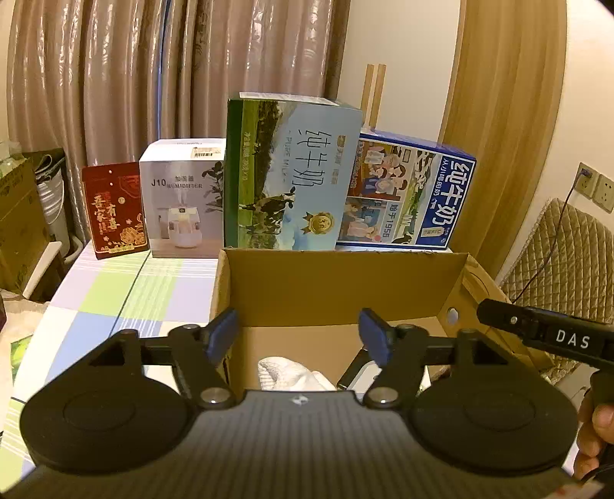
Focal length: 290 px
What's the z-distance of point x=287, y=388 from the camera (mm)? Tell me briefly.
Approximately 254 mm.
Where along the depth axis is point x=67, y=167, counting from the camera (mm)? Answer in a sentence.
Point x=67, y=167 sits about 1050 mm away.
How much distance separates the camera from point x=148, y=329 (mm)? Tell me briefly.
Roughly 339 mm from the viewpoint.
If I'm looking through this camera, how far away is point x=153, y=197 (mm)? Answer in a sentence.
It's about 400 mm away.
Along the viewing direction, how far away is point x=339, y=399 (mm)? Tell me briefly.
About 59 mm.
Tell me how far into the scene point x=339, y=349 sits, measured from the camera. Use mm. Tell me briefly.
Estimated at 357 mm.
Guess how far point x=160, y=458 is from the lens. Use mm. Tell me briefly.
Estimated at 38 mm.
